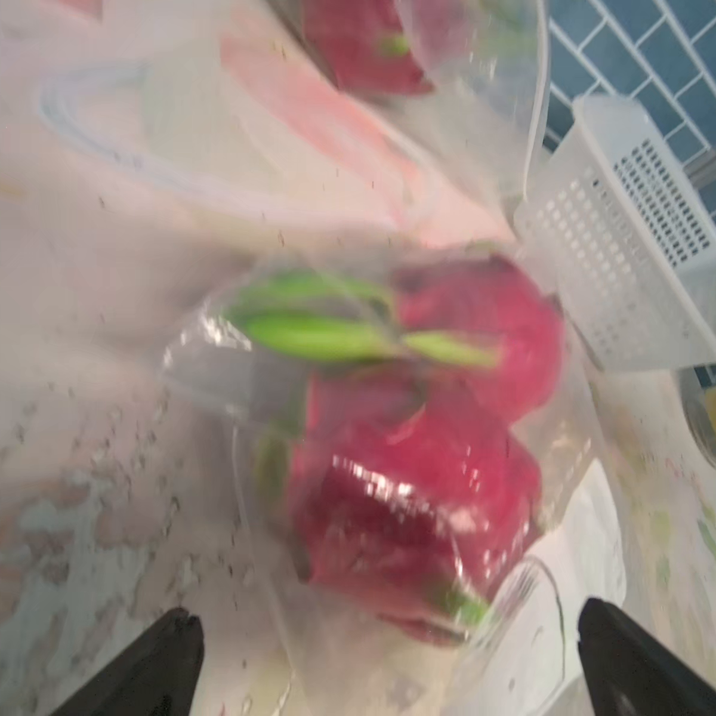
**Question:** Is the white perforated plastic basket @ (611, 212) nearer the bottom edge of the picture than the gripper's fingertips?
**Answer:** No.

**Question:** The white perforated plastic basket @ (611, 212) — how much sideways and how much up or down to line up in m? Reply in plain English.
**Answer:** 0.190 meters right and 0.056 meters up in the gripper frame.

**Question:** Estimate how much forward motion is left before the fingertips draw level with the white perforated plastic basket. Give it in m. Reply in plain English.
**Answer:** About 0.305 meters along the axis.

